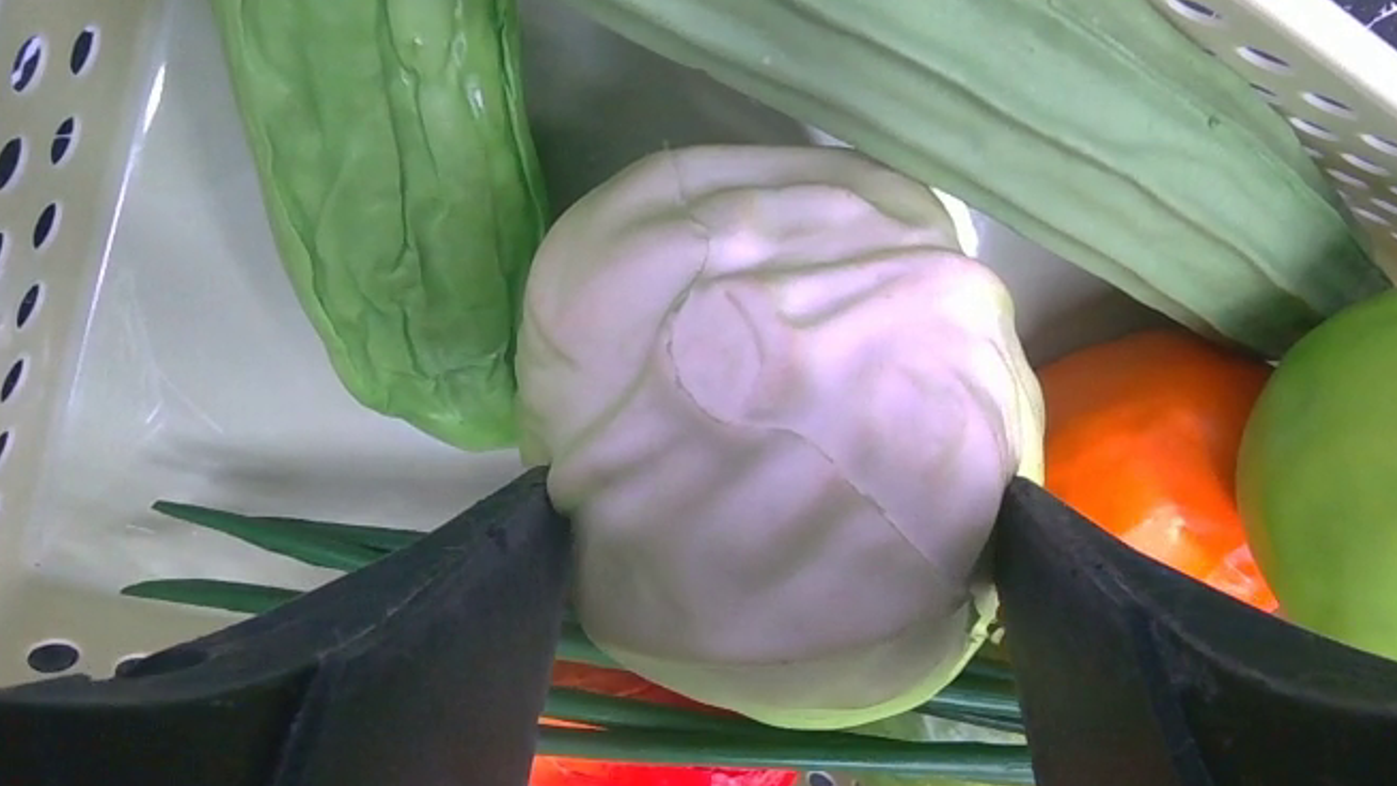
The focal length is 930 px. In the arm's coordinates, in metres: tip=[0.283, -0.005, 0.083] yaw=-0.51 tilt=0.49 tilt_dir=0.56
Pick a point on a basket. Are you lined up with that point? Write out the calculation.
Basket: pixel (120, 383)
Spot straight below the gripper: (778, 496)
Error right in the picture ≈ -0.117 m
Error up in the picture ≈ 0.004 m
Picture right, in the arm's axes = (cos(yaw), sin(yaw)) = (cos(-0.51), sin(-0.51)) = (0.873, -0.488)
Picture up, in the arm's axes = (-sin(yaw), cos(yaw)) = (0.488, 0.873)
Move = error right × picture right + error up × picture up = -0.117 × (0.873, -0.488) + 0.004 × (0.488, 0.873) = (-0.100, 0.061) m
Target = tip + move = (0.283, -0.005) + (-0.100, 0.061) = (0.183, 0.056) m
Distance to move = √((-0.100)² + 0.061²) = 0.117 m
Lined up (within 0.02 m)? 0.117 ≥ 0.02, so no
